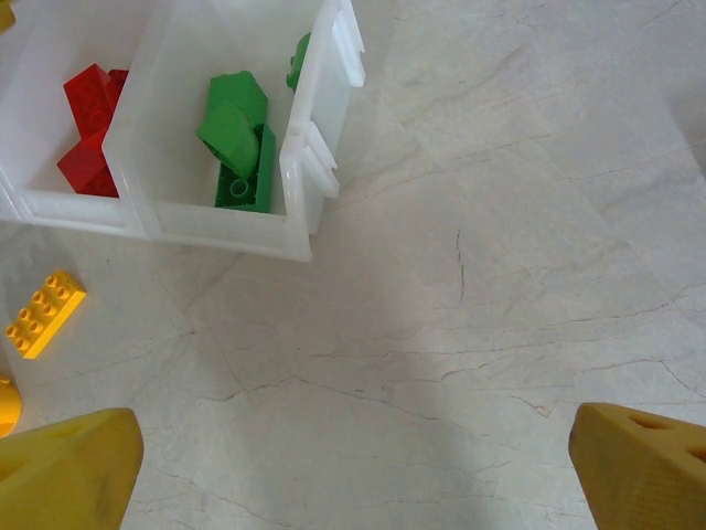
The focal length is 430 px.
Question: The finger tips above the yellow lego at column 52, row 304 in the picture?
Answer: No.

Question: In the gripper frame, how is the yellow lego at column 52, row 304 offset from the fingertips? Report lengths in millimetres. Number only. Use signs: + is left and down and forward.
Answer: [+227, +97, +211]

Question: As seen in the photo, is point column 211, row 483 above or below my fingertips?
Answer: Below.

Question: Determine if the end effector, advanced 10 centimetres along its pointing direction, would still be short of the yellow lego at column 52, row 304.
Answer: Yes.

